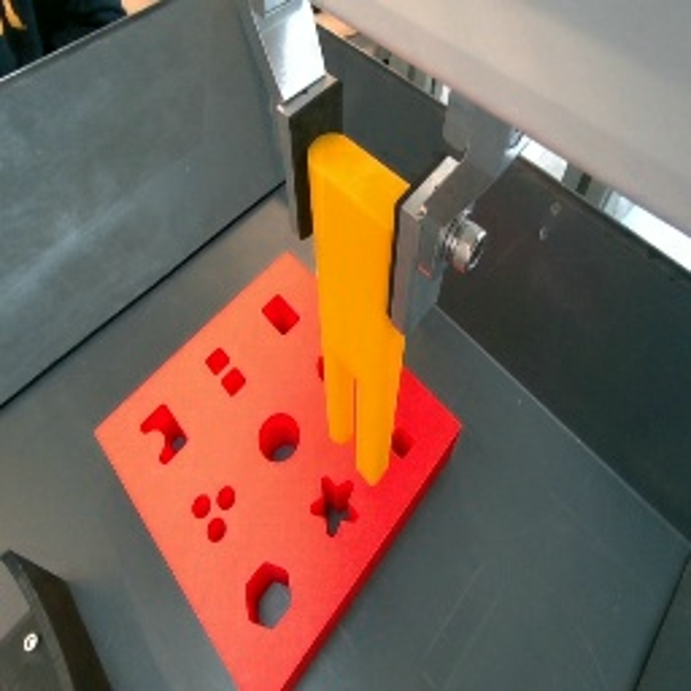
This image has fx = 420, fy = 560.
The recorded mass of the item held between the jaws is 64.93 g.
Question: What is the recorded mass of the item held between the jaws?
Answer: The recorded mass of the held item is 64.93 g.

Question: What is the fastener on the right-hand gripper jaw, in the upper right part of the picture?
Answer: A metal bolt

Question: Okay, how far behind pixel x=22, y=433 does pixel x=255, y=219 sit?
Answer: ~12.8 centimetres

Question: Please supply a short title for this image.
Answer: Robotic Peg Insertion Task

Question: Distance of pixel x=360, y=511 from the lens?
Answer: ~33.5 centimetres

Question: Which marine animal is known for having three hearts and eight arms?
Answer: The octopus

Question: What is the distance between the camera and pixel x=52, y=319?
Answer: ~45.3 centimetres

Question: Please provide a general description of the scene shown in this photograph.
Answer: A metal gripper holds a yellow-orange piece with two prongs above a red board containing holes of various shapes. The board rests on a dark grey surface enclosed by dark grey walls. Part of a black object with a screw is visible in the lower left corner.

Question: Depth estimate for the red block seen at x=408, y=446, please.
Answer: ~36.9 centimetres

